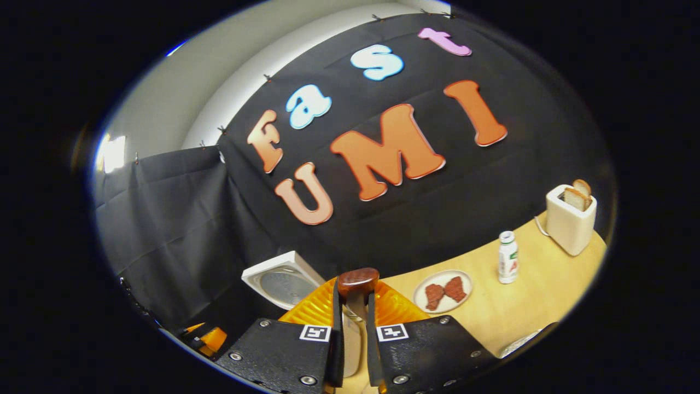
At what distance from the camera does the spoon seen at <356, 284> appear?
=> 0.11 metres
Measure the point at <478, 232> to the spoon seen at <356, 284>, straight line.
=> 0.73 metres
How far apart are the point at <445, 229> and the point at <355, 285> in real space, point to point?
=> 0.67 metres
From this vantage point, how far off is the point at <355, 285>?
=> 0.11 metres
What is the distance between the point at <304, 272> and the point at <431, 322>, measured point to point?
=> 0.35 metres
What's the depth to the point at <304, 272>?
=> 0.36 metres
